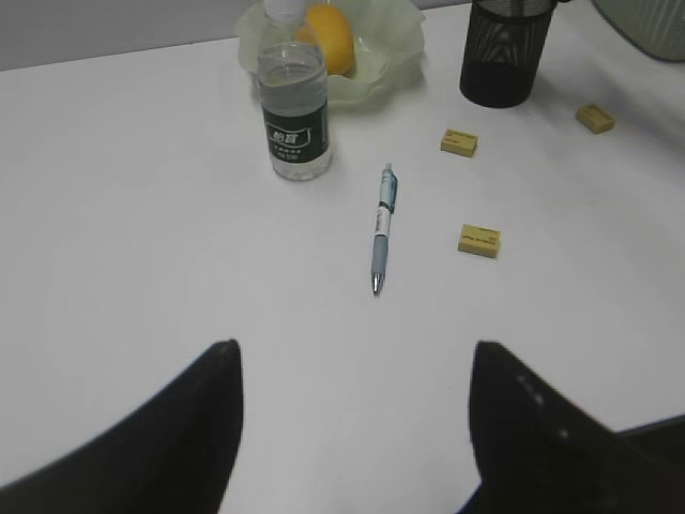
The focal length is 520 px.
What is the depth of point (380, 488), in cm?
32.8
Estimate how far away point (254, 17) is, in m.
0.60
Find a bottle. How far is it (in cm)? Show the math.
Location: (291, 64)
Edge pixels: (259, 91), (326, 88)
Span in the image = sqrt((326 - 259)^2 + (91 - 88)^2) = 67 px
True span ≈ 5.6 cm
Depth = focal length * true span / span in the image = 520 * 5.6 / 67 = 43.5 cm
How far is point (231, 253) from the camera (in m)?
0.45
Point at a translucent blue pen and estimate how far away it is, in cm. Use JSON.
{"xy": [389, 181], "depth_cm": 48.9}
